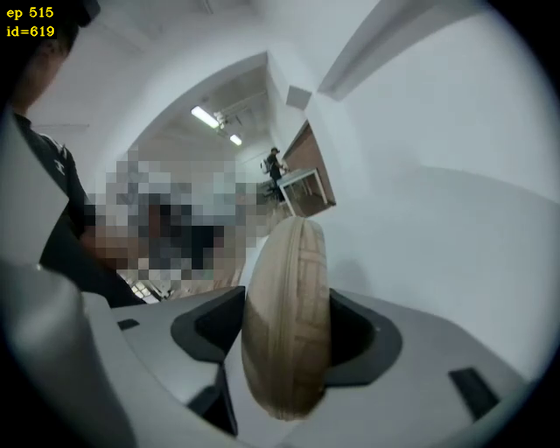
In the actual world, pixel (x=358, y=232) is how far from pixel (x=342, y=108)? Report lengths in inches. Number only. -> 48.9
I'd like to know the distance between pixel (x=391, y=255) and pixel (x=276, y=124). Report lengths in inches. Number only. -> 180.7
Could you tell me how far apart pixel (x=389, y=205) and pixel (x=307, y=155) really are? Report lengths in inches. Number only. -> 114.3
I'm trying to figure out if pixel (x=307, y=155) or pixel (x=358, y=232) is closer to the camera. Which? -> pixel (x=358, y=232)
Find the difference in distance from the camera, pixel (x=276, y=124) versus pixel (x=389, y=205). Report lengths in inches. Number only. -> 123.4
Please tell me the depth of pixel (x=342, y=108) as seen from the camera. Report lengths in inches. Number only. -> 35.0
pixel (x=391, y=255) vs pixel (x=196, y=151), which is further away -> pixel (x=196, y=151)
